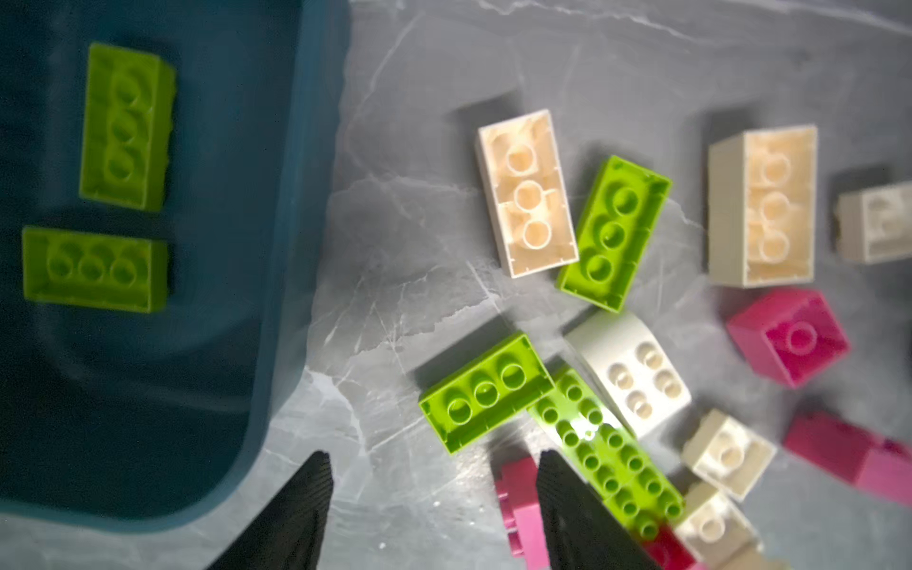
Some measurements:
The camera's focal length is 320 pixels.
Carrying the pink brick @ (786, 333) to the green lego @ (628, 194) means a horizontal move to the left in the frame.
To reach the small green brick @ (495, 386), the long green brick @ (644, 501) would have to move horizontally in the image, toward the left.
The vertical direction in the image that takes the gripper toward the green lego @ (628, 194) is up.
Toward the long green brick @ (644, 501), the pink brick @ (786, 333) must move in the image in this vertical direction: down.
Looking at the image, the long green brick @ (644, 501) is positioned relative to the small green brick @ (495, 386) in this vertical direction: down.
